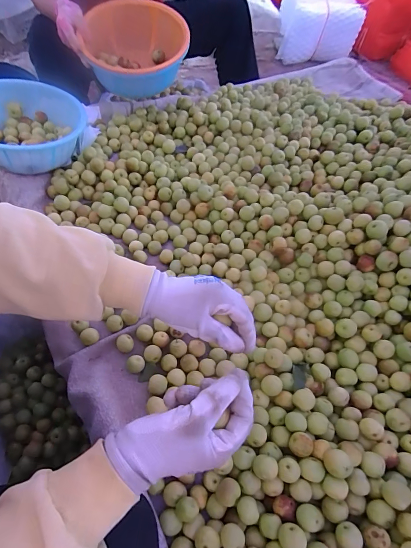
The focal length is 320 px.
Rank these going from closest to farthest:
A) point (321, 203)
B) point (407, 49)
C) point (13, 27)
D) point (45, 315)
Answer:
point (45, 315), point (321, 203), point (13, 27), point (407, 49)

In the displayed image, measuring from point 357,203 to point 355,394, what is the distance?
1.278ft

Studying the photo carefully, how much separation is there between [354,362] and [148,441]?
1.333ft

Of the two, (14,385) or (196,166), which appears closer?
(14,385)

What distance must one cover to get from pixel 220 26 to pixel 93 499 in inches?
62.03

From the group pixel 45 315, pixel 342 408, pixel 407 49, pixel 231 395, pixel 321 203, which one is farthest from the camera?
pixel 407 49

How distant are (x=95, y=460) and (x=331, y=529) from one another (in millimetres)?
330

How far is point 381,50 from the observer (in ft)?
7.19

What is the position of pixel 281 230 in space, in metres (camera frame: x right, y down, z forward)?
(0.151, -0.080, 0.684)

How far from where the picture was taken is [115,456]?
25.4 cm

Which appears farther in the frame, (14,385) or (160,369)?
(14,385)

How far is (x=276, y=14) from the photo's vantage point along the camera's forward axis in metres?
1.89

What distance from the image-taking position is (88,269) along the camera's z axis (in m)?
0.33

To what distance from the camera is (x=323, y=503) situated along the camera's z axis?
397 millimetres

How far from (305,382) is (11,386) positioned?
56.6cm

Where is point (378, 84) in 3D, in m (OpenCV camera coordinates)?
(0.567, -0.615, 1.210)

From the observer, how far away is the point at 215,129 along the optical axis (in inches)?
35.89

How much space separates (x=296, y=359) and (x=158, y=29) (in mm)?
918

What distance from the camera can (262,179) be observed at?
801mm

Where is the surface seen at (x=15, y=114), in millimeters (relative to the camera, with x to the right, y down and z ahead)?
(-466, -378, 777)

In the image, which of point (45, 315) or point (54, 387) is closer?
point (45, 315)

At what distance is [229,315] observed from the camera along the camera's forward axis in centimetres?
37.4

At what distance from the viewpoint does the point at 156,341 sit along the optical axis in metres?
0.53
